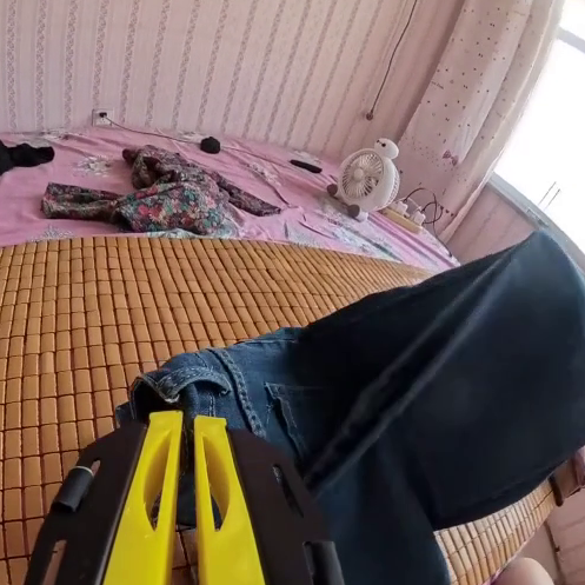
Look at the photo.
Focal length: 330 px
**How far is the spot at <263, 231> from where the picture was taken? [cm] Tell me briefly.**
95.0 cm.

**In three-dimensional space, how far apart are the spot at <82, 284> and the spot at <263, 231>? [cm] Answer in a sentence.**
It's about 52.6 cm.

**Could you check which is nearer to the camera, the spot at <203, 134> or the spot at <82, 284>? Answer in a sentence.**
Pretty sure it's the spot at <82, 284>.

**Which of the spot at <78, 327> and the spot at <160, 166> is at the front, depth-wise? Answer in a sentence.**
The spot at <78, 327> is the nearer one.

**Distance of the spot at <7, 326> from the lens? [cm] Tell me briefly.**
40.2 cm or so.

